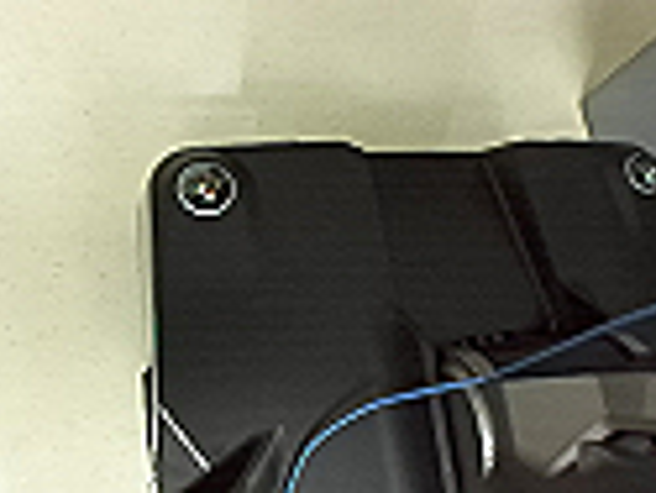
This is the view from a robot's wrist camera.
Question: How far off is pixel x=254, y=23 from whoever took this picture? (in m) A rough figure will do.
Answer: 0.87 m

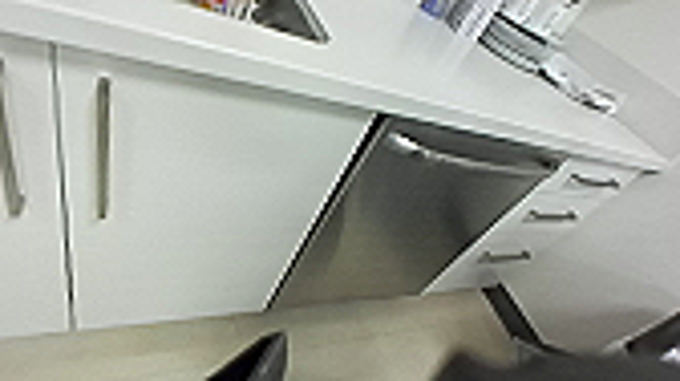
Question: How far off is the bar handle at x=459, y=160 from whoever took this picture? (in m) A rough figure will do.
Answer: 0.74 m

